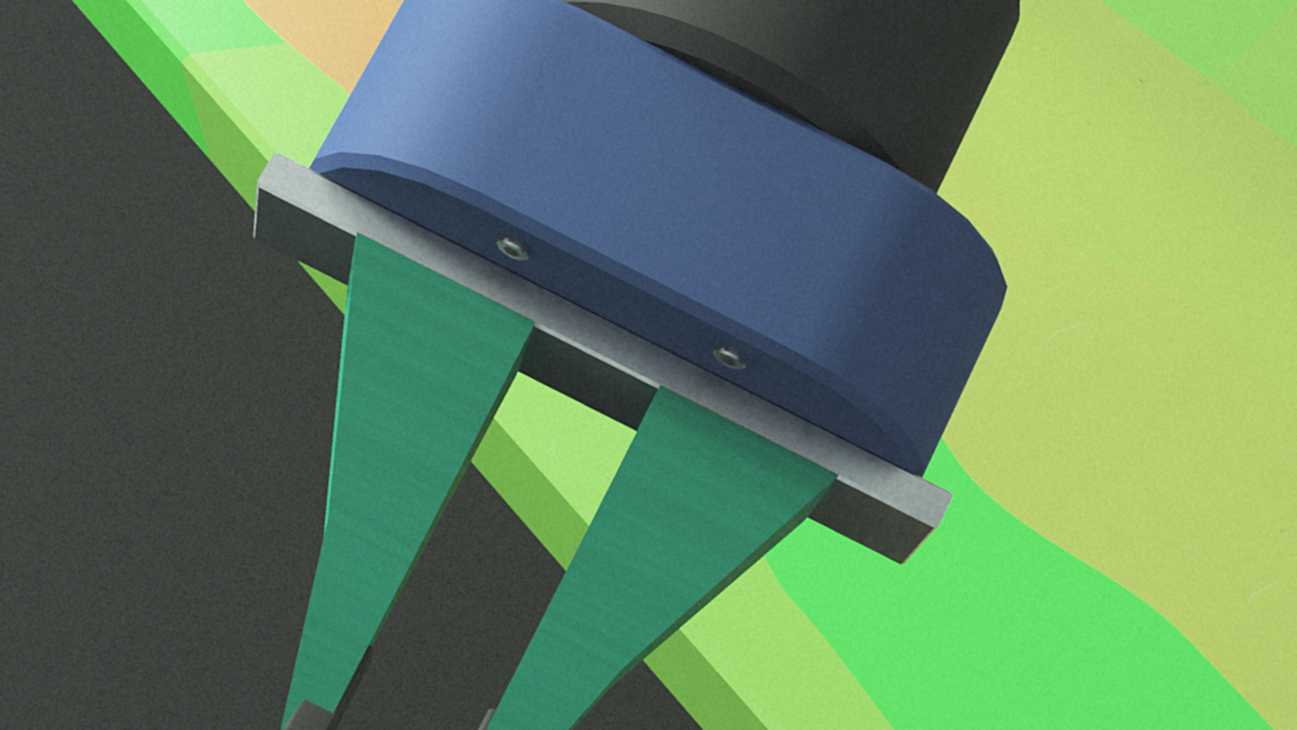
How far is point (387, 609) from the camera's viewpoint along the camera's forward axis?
0.439m

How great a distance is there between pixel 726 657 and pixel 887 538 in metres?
0.155

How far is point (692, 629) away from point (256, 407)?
0.945 metres

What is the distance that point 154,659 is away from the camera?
4.750 feet

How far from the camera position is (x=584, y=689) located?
17.23 inches

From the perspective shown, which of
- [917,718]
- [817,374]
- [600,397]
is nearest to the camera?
[817,374]

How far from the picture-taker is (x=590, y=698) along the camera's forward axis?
437 millimetres

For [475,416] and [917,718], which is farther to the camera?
[917,718]

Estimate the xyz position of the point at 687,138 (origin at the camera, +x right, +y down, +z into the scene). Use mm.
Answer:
(6, -32, 441)

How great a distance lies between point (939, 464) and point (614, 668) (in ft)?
0.700

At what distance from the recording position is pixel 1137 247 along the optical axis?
0.677 meters

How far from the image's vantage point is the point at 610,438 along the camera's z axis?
0.644 metres

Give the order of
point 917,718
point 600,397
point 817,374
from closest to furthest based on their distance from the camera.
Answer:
point 817,374 < point 600,397 < point 917,718

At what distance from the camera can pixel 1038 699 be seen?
60.6 cm

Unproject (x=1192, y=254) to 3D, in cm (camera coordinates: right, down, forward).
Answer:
(11.7, -2.4, 67.6)

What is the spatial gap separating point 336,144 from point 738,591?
200 millimetres

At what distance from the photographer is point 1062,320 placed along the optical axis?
664 mm

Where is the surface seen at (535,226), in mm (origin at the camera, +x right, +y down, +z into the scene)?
(-16, -19, 434)

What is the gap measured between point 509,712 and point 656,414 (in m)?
0.047

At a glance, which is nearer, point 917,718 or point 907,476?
point 907,476

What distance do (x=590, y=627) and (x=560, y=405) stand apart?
0.212m

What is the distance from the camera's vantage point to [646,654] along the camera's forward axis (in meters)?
0.451
